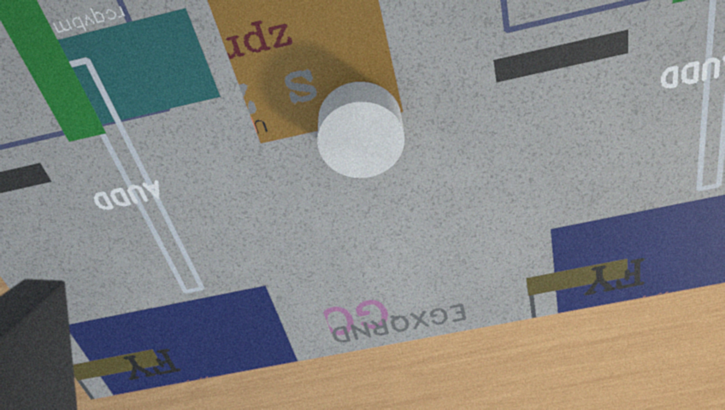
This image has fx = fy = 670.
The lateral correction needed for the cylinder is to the left.
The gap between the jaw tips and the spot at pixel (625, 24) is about 24.5 cm.
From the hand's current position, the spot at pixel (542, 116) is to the right.
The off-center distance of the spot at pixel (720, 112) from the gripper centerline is 15.9 cm right.
